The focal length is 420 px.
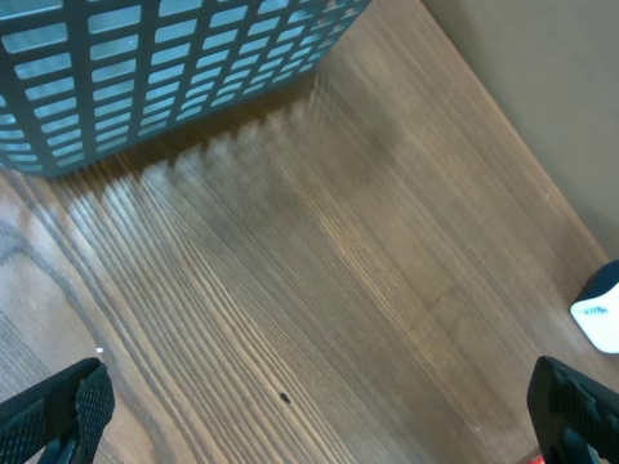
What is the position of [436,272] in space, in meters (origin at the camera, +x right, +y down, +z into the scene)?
(0.153, 0.049, 0.499)

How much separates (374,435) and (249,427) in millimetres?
129

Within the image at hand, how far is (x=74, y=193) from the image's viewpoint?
1.224ft

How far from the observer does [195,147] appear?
427mm

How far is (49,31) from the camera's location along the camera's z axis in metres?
0.186

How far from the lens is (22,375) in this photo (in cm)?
32.5

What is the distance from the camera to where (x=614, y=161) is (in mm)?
570

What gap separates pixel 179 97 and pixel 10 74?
145mm

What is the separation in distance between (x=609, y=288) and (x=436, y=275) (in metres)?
0.246

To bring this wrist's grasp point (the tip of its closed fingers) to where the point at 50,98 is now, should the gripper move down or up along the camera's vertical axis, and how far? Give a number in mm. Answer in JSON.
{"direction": "up", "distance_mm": 108}

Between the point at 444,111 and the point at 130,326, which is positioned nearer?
the point at 130,326

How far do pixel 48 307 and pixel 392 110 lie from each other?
0.439 meters

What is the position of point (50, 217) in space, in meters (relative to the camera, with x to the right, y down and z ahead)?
(-0.221, -0.013, 0.361)

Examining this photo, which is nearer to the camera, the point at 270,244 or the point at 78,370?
the point at 78,370

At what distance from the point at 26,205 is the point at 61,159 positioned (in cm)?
6.6

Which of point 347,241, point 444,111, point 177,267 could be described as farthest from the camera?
point 444,111

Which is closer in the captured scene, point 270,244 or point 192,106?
point 192,106

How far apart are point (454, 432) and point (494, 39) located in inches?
21.05

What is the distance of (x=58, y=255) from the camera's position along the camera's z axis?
35.6cm

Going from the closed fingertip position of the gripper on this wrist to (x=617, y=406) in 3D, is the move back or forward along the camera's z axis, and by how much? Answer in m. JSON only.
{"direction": "back", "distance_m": 0.027}

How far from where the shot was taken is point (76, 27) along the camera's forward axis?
0.192 meters

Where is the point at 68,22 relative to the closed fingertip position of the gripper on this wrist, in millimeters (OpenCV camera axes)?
(-108, -127, 92)

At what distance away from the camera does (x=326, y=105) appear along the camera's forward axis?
50.5 centimetres

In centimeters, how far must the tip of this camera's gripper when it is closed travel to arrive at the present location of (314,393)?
33.3

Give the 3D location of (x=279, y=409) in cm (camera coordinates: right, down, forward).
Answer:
(-2.8, 16.5, 38.9)

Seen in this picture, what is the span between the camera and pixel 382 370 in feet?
1.438

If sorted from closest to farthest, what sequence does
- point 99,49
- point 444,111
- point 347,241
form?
point 99,49, point 347,241, point 444,111
